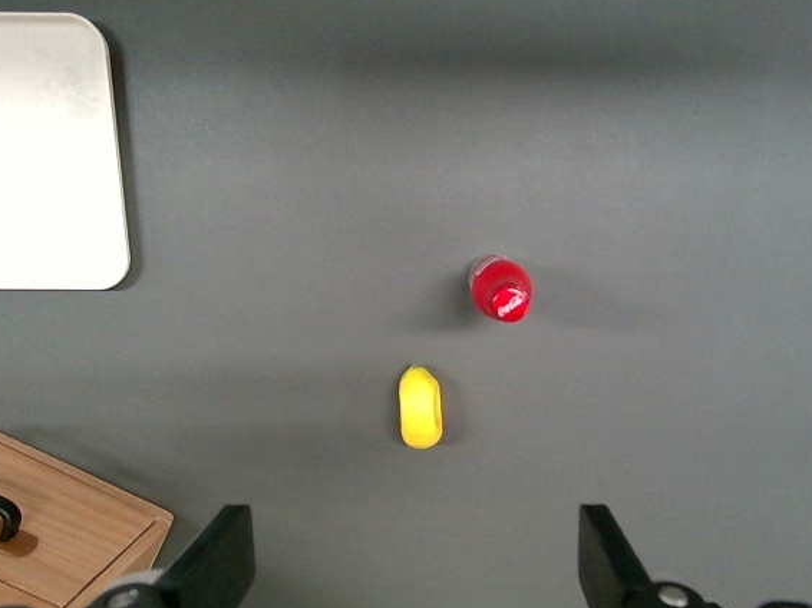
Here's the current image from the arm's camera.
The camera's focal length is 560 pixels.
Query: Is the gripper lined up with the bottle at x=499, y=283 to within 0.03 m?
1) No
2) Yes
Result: 1) No
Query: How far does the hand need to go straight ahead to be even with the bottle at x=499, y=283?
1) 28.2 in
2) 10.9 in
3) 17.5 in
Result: 2) 10.9 in
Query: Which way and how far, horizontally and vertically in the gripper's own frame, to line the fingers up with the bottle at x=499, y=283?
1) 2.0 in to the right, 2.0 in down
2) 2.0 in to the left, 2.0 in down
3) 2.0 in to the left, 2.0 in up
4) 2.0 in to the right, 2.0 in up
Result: 4) 2.0 in to the right, 2.0 in up
